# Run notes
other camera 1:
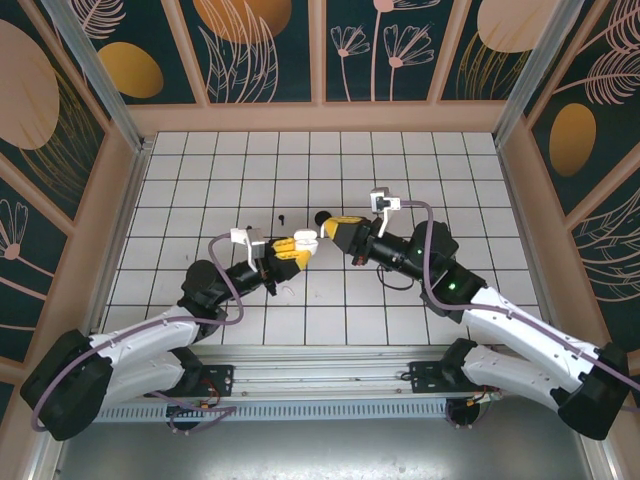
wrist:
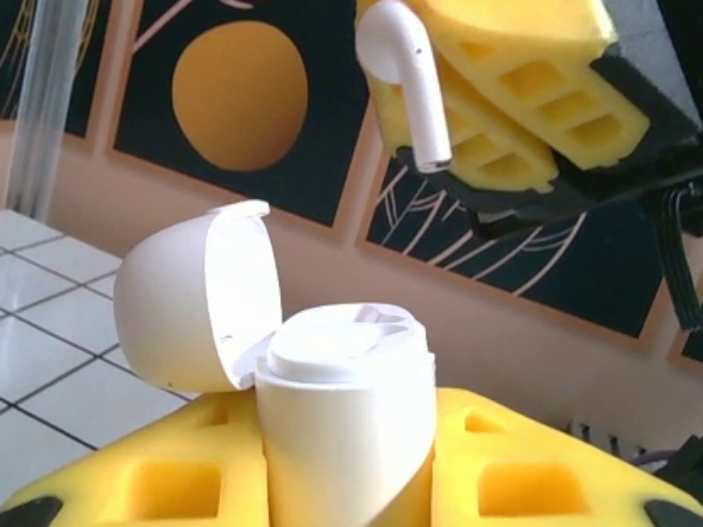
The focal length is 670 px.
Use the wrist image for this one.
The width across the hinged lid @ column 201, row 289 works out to 22 mm.
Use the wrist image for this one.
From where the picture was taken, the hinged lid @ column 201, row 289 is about 74 mm away.
